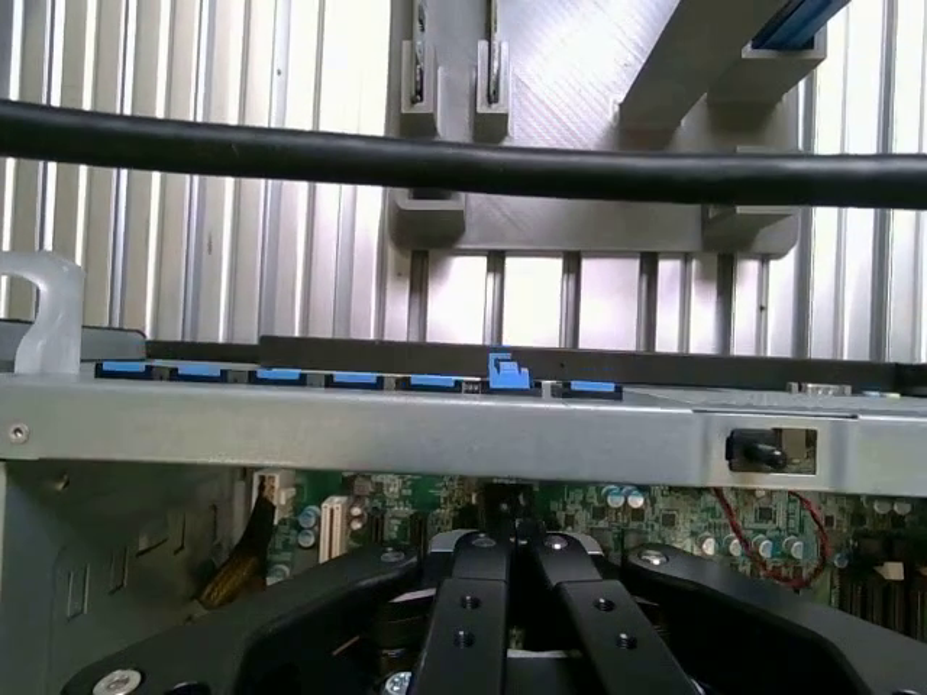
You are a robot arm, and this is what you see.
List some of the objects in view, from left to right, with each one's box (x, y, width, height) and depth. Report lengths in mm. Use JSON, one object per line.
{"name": "white plastic hook", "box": [0, 252, 84, 123], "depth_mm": 153}
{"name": "gray metal bracket", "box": [0, 375, 927, 122], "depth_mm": 122}
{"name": "blue plastic clip", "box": [100, 361, 48, 14], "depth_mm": 146}
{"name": "blue plastic clip", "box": [177, 363, 45, 15], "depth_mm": 149}
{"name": "blue plastic clip", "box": [255, 368, 46, 13], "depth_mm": 148}
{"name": "green circuit board", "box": [268, 472, 659, 133], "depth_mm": 271}
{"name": "blue plastic clip", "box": [332, 372, 46, 13], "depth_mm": 148}
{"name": "gray metal bracket", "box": [388, 0, 438, 256], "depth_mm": 241}
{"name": "blue plastic clip", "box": [410, 375, 46, 14], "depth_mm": 146}
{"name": "blue plastic clip", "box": [488, 353, 44, 36], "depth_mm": 157}
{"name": "red wire", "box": [713, 488, 117, 101], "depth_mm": 267}

